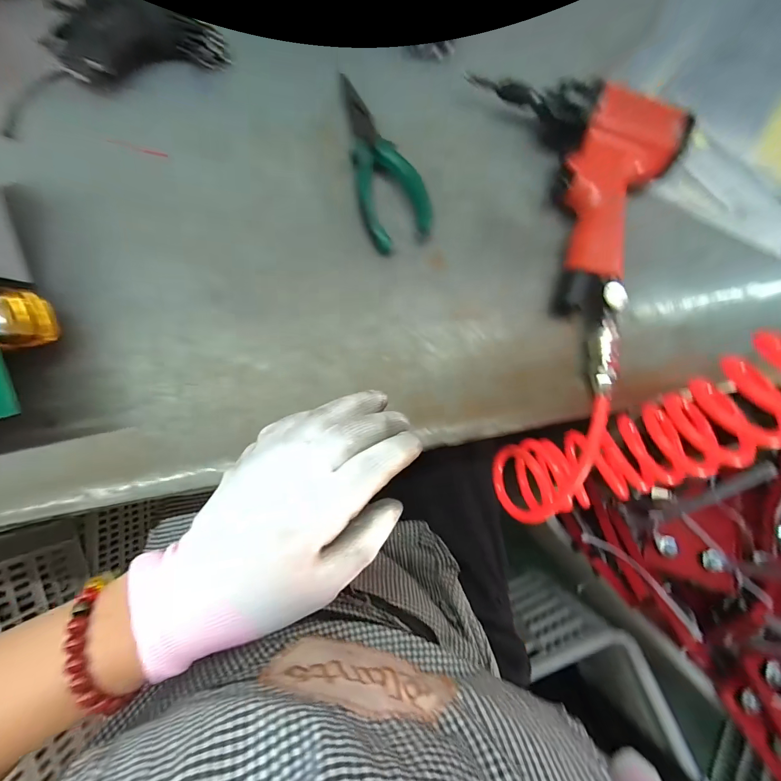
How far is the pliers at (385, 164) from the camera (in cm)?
30.9
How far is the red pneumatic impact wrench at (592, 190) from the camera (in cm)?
30.2
